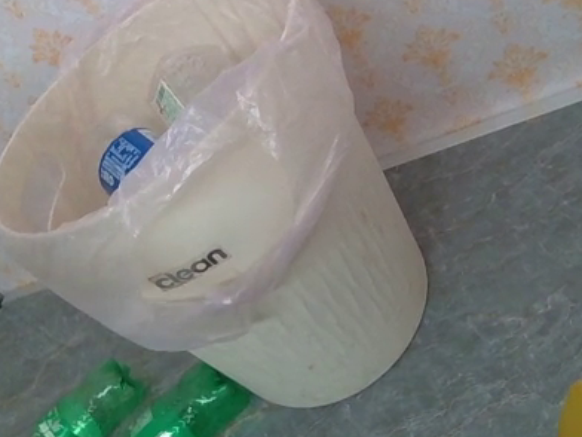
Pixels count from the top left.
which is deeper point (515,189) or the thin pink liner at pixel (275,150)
point (515,189)
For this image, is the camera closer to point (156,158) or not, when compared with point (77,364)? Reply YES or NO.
YES
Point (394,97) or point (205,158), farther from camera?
point (394,97)
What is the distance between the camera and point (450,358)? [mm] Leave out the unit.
490
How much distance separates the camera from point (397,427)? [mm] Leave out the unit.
477
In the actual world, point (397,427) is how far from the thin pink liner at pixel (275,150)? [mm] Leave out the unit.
287
